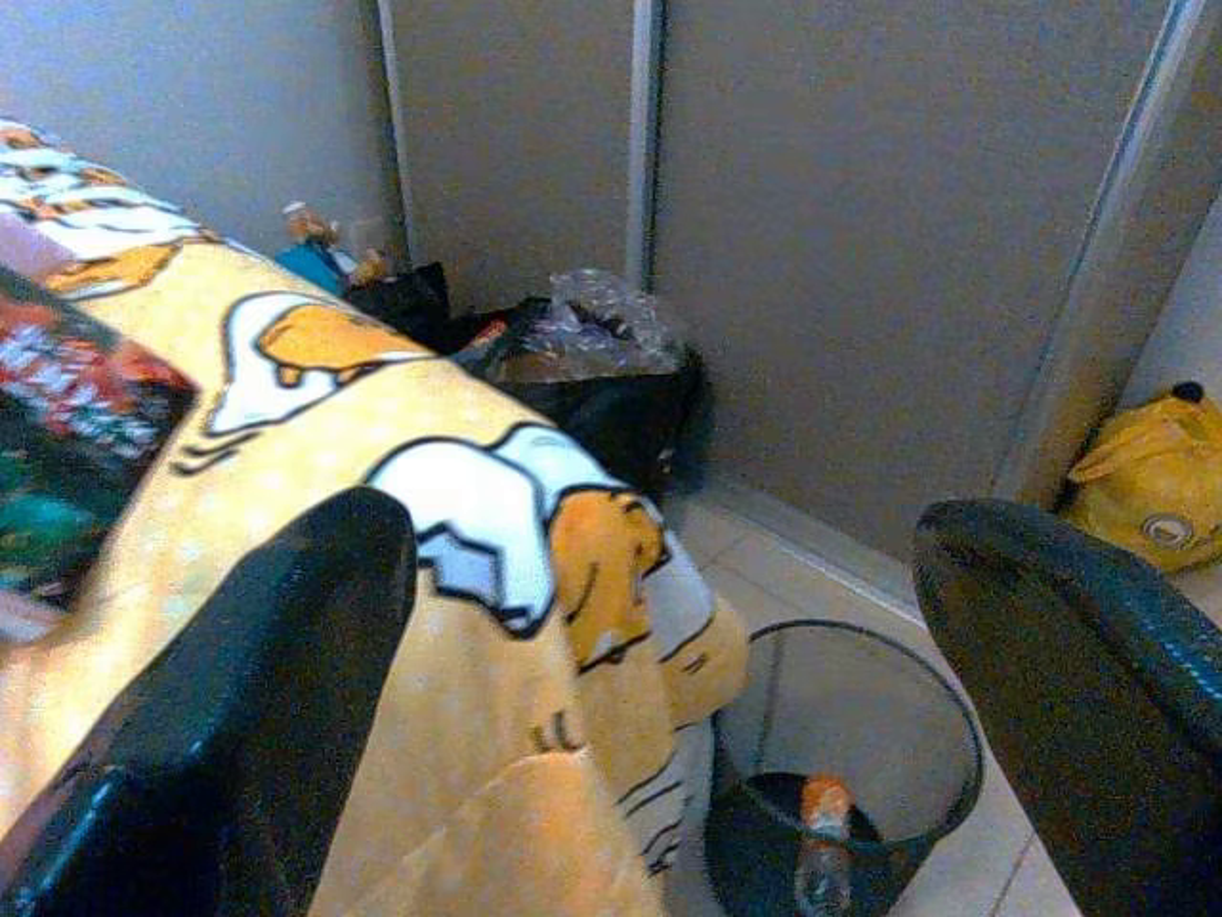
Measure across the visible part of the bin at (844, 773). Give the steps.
Physical size ≈ 23.6 cm
Opposite edges: (715, 762), (979, 786)
Apparent size = √((979 − 715)² + (786 − 762)²) = 265 px
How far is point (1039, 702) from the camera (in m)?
0.08
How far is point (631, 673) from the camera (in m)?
0.52
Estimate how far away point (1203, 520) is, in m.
1.17
